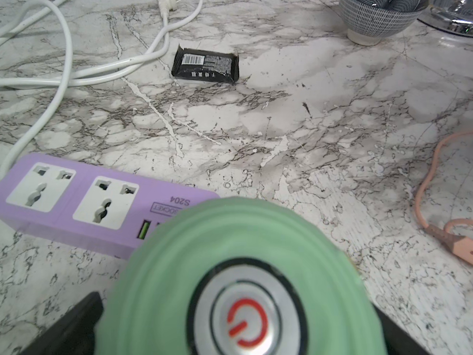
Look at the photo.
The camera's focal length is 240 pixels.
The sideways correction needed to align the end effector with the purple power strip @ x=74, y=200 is ten centimetres left.
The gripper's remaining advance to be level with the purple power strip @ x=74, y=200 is seven centimetres.
